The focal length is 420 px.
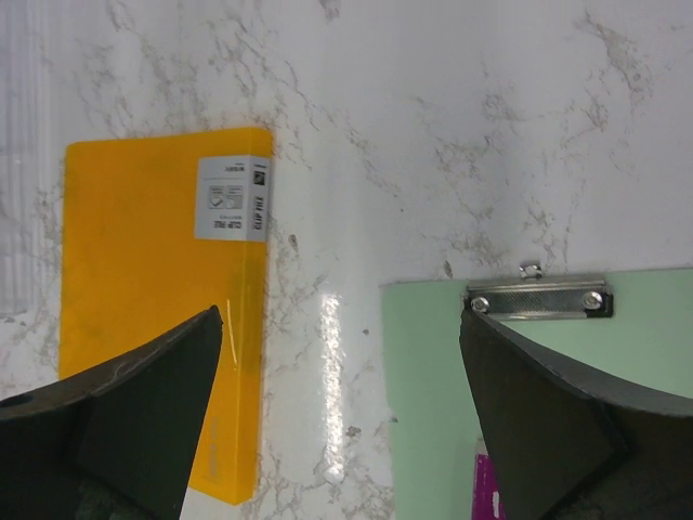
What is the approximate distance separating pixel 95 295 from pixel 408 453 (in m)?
0.337

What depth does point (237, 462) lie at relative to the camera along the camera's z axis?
1.157 ft

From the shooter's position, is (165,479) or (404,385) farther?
(404,385)

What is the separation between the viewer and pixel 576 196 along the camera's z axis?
0.289 m

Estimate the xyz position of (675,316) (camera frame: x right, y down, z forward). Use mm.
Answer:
(212, 36, 269)

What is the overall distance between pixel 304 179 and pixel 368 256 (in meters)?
0.085

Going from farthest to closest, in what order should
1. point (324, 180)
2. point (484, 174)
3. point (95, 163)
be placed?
point (95, 163) → point (324, 180) → point (484, 174)

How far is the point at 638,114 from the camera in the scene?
0.277 m

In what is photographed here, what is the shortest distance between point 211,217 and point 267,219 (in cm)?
4.7

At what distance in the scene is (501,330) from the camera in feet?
0.395

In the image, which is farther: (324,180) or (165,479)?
(324,180)

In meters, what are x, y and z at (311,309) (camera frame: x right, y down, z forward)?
(-0.028, 0.040, 0.352)

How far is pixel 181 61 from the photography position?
15.47 inches

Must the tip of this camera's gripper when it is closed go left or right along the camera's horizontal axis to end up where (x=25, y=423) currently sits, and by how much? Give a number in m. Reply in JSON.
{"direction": "left", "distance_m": 0.043}

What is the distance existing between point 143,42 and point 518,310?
1.367 ft

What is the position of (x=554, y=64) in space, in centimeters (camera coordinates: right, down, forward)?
(14.7, -13.7, 29.2)

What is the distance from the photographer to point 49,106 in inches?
17.64

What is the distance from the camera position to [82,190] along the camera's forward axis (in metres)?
0.429

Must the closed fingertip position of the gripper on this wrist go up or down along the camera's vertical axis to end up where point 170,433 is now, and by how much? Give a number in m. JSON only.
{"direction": "down", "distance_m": 0.023}

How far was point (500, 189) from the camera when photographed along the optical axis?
0.304m

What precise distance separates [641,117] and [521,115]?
0.074 m

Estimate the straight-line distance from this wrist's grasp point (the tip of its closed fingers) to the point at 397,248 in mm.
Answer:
187

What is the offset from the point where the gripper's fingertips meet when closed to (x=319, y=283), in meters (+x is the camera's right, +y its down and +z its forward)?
(-0.018, -0.002, 0.200)

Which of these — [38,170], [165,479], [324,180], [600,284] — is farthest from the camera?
[38,170]

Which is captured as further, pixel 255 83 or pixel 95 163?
pixel 95 163

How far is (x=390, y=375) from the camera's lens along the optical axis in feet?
1.083

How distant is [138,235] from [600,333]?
39.5cm
